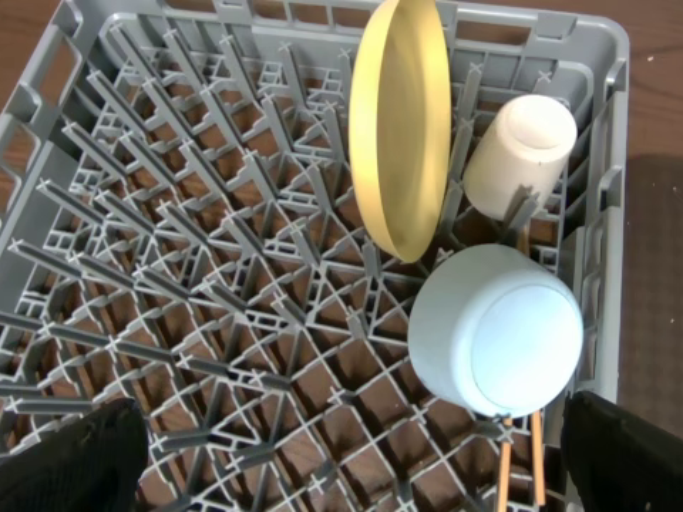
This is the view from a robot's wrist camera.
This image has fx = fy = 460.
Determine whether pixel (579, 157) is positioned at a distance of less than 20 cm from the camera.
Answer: no
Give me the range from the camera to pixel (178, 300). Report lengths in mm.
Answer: 408 mm
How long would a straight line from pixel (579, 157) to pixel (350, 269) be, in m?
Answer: 0.220 m
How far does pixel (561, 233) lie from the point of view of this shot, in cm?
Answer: 38.8 cm
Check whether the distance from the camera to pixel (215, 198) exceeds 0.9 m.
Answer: no
